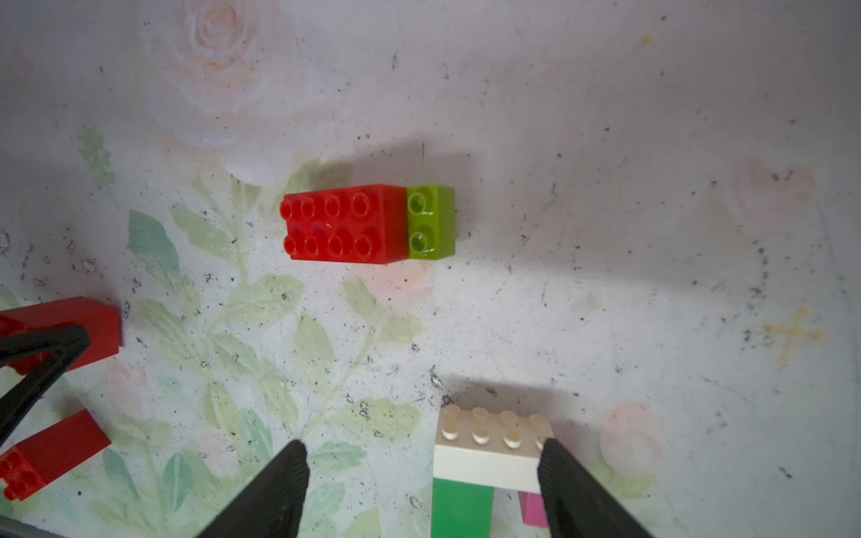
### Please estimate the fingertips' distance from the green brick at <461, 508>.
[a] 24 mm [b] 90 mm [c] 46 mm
[b]

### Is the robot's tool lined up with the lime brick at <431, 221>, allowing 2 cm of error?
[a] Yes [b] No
[b]

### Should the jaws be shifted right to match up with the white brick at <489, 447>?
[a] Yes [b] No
[a]

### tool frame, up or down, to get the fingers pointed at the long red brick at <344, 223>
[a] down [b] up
[b]

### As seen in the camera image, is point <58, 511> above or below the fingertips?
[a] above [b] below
[b]

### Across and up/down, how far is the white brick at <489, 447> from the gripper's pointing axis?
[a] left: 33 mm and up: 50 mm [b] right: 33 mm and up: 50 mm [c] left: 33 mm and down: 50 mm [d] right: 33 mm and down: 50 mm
[d]

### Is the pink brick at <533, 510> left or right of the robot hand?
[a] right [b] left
[a]

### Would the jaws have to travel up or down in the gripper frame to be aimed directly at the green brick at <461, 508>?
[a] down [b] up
[a]

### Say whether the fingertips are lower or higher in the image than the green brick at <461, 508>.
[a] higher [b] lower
[a]

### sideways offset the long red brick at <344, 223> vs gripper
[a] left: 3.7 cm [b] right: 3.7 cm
[a]

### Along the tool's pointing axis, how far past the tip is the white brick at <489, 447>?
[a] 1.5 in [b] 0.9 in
[a]

